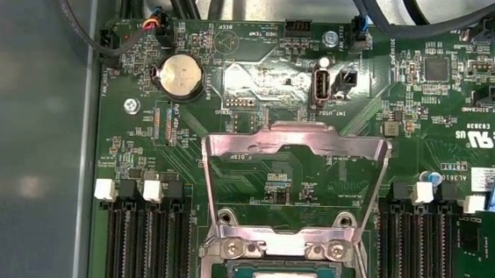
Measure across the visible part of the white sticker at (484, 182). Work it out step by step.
True size ≈ 1.1 cm
Edges: (484, 167), (484, 191)
Size in pixels = 191 - 167 = 24 px
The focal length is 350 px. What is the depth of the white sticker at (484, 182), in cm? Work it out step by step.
Depth = focal length × true size / size in pixels = 350 × 1.1 / 24 = 16.0 cm
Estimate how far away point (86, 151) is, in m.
0.16
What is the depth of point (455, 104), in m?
0.17
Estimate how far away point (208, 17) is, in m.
0.18
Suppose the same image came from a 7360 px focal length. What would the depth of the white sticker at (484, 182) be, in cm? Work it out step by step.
Depth = focal length × true size / size in pixels = 7360 × 1.1 / 24 = 337.3 cm
